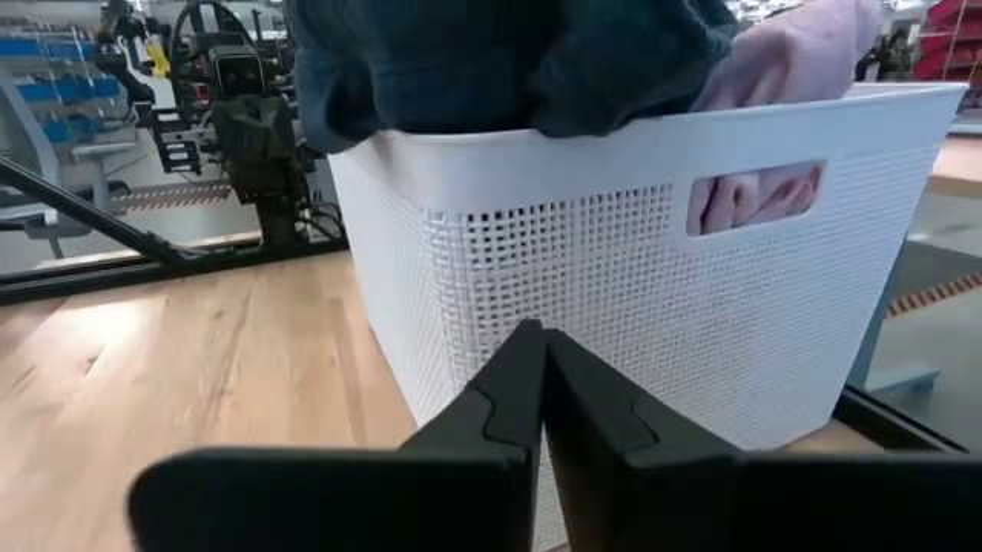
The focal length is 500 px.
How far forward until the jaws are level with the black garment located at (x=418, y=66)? Still 0.063 m.
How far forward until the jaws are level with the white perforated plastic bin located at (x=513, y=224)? Still 0.072 m.
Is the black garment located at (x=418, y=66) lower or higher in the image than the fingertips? The black garment located at (x=418, y=66) is higher in the image.
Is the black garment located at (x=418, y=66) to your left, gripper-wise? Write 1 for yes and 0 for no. 1
